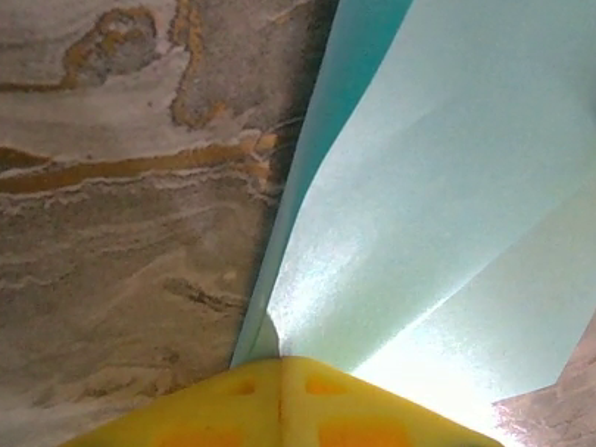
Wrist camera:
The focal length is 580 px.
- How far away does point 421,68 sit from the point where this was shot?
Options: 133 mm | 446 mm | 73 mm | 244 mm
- 73 mm
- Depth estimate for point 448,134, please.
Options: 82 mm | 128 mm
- 82 mm
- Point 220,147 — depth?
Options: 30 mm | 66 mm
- 66 mm
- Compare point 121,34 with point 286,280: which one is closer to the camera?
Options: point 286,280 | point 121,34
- point 121,34
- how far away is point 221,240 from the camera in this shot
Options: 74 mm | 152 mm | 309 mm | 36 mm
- 74 mm
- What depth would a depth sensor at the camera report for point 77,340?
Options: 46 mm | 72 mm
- 72 mm
